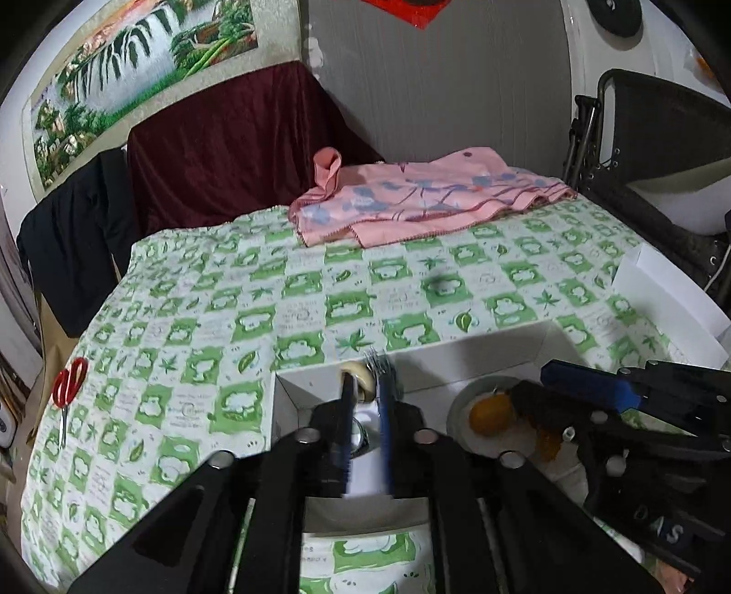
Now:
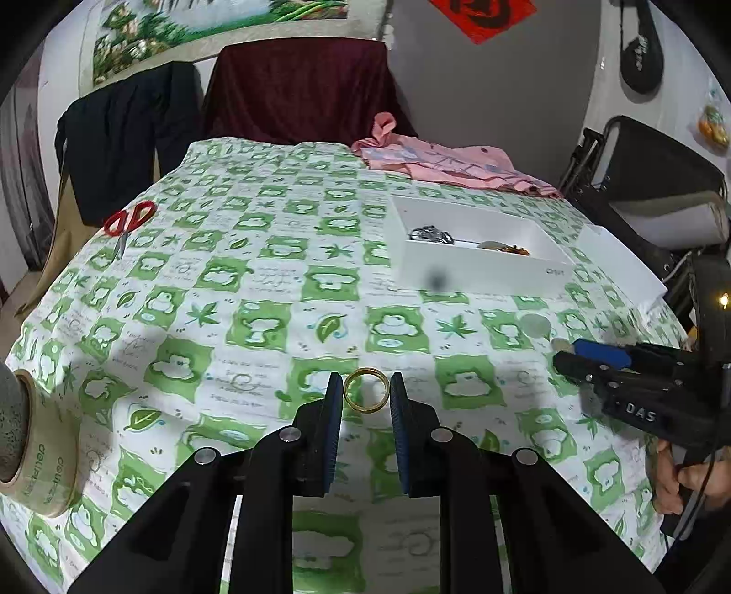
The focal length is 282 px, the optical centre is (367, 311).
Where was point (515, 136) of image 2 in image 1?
[500, 126]
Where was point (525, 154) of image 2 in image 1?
[516, 144]
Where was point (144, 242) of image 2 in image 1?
[77, 428]
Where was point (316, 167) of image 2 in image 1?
[243, 261]
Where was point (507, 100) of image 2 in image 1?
[478, 84]
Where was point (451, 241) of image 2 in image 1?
hidden
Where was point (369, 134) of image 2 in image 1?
[312, 182]
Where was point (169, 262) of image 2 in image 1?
[93, 470]
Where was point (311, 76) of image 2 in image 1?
[225, 132]
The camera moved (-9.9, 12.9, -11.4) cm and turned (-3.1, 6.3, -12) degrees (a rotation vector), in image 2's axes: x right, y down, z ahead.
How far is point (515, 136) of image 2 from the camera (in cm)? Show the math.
Match in image 1: (500, 126)
Lens distortion: too large to triangulate
Depth ≈ 71.5 cm
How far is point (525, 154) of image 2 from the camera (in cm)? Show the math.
Match in image 1: (516, 144)
Lens distortion: too large to triangulate
Depth ≈ 75.2 cm
